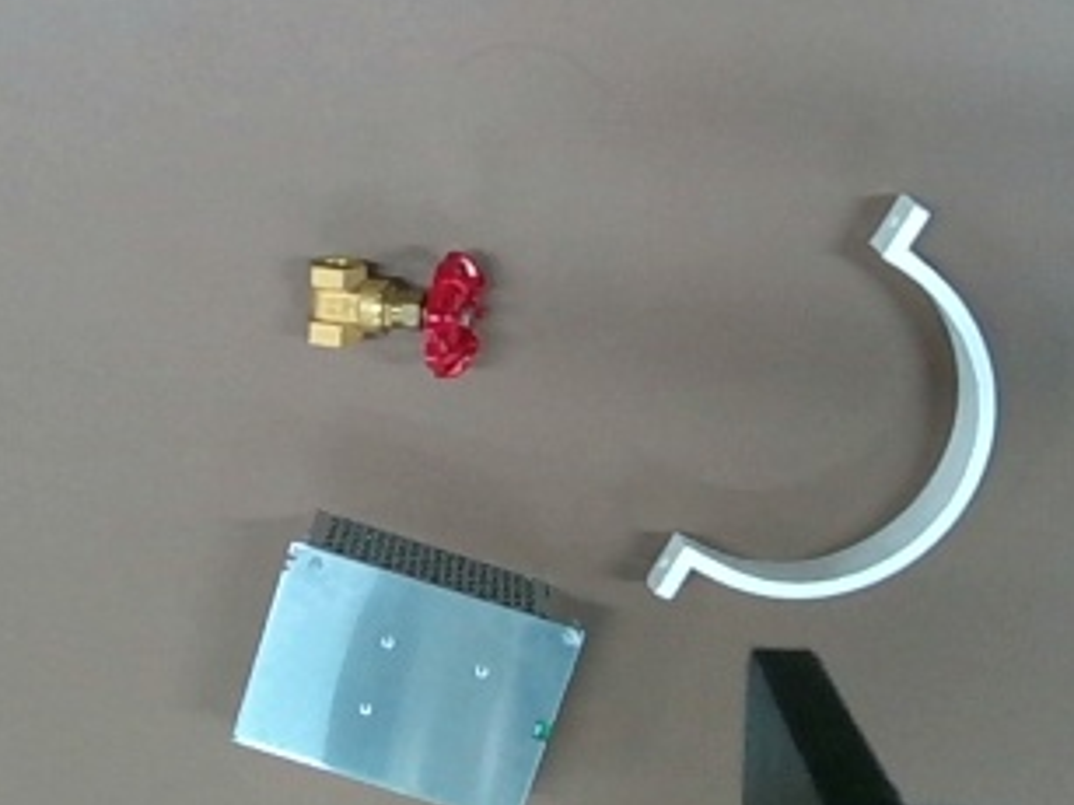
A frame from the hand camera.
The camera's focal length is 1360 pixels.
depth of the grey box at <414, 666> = 0.576 m
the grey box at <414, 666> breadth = 0.129 m
